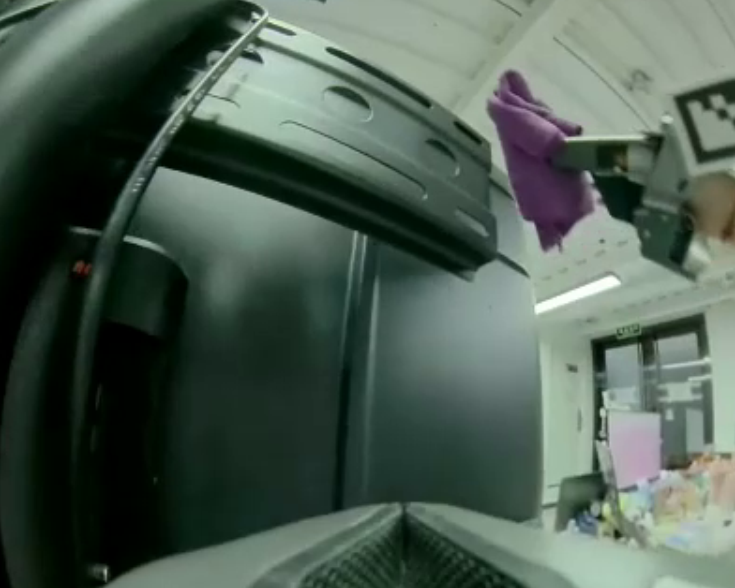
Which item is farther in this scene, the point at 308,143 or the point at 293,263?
the point at 293,263

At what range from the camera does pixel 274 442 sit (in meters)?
0.148

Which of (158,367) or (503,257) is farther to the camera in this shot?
(503,257)

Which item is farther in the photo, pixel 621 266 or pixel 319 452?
pixel 621 266

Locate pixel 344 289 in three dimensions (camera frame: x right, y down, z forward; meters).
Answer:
(-0.017, -0.004, 0.211)

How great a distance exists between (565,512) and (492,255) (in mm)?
1236

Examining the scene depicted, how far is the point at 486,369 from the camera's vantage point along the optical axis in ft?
0.833

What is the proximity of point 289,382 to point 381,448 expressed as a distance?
78 mm

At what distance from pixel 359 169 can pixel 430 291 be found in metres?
0.139

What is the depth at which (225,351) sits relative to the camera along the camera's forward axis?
158 millimetres

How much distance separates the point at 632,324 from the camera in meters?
2.974

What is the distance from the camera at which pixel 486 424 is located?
0.753 ft

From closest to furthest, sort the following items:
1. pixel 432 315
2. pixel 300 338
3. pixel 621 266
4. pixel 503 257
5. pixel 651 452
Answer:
pixel 300 338 → pixel 432 315 → pixel 503 257 → pixel 651 452 → pixel 621 266

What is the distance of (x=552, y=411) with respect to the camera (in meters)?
3.025

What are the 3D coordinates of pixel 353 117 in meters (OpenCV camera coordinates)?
(-0.009, -0.100, 0.154)

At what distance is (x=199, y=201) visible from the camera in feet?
0.615

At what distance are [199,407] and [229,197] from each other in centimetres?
14.5

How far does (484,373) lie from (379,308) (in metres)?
0.126

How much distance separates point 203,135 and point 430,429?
0.751ft

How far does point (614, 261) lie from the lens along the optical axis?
223.6cm

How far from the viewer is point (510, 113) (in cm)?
24.3

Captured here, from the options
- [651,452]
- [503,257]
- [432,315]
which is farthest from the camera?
[651,452]

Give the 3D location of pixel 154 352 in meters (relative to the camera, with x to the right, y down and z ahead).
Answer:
(-0.118, 0.027, 0.136)
